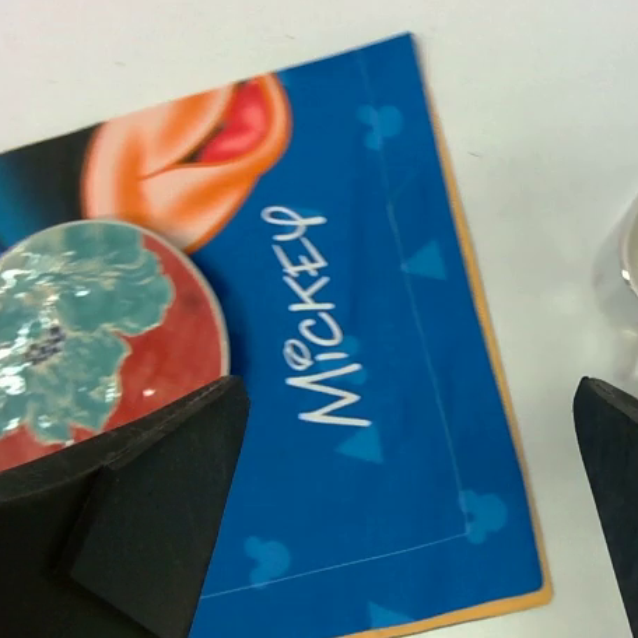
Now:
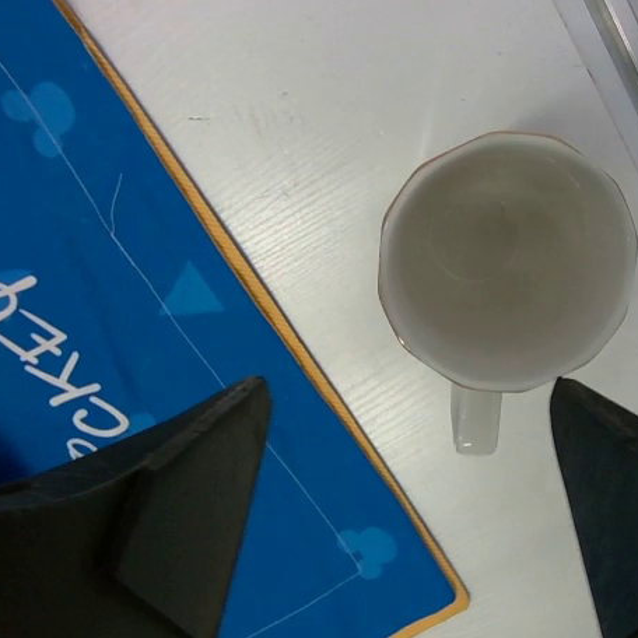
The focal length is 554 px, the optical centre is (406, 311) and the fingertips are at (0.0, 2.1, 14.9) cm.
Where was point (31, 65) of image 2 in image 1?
[388, 95]
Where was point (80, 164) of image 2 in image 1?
[389, 158]
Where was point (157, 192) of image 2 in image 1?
[431, 190]
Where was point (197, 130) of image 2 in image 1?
[471, 162]
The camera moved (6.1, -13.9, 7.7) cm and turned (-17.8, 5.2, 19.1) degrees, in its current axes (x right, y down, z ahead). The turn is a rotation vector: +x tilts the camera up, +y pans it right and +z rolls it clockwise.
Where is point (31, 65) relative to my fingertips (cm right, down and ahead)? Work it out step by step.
Match in image 1: (388, 95)
Lens distortion: small
Corrected for the turn = (388, 95) rotated by (17.8, -5.2, -19.1) degrees = (212, -108)
Shift in x = 212 - 31 = 181 px
Pixels from centre = 212 - 406 = -194 px
Depth = (focal length * move right - pixels from centre * move ahead) / shift = (554 * 6.1 - (-194) * 7.7) / 181 = (3379.4 - (-1493.8)) / 181 = 4873.2 / 181 = 26.9 cm
Right of the camera ≈ -18.5 cm
Down from the camera ≈ -12.2 cm
From the fingertips = (right, down, depth) - fingertips = (-18.5, -12.2, 26.9) - (0.0, 2.1, 14.9) = (-18.5, -14.3, 12.0) cm
Would closing now pinch that exact spot? no
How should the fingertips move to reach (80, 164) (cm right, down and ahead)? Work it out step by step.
Match in image 1: (389, 158)
Lens distortion: small
Corrected for the turn = (389, 158) rotated by (17.8, -5.2, -19.1) degrees = (244, -25)
Shift in y = -25 - 164 = -189 px
Pixels from centre = -25 - 311 = -336 px
Depth = (focal length * move down - pixels from centre * move ahead) / shift = (554 * (-13.9) - (-336) * 7.7) / (-189) = (-7700.6 - (-2587.2)) / (-189) = -5113.4 / (-189) = 27.1 cm
Right of the camera ≈ -16.2 cm
Down from the camera ≈ -7.3 cm
From the fingertips = (right, down, depth) - fingertips = (-16.2, -7.3, 27.1) - (0.0, 2.1, 14.9) = (-16.2, -9.4, 12.2) cm
Would closing now pinch that exact spot? no
